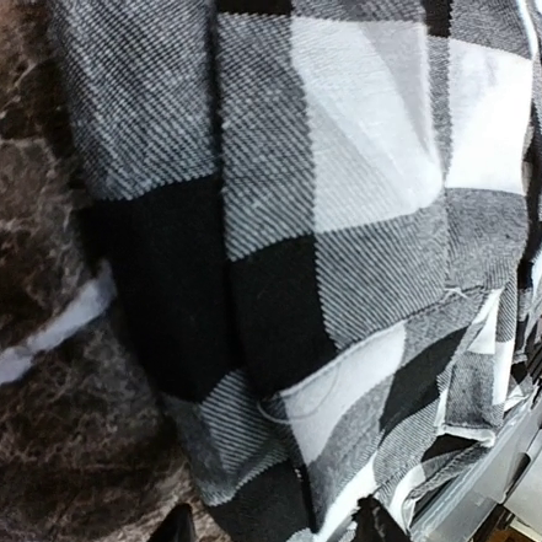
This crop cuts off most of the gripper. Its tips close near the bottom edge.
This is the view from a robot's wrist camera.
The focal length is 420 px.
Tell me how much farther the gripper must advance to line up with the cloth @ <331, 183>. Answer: I'd say 0.8 cm.
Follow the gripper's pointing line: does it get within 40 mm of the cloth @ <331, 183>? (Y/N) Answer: N
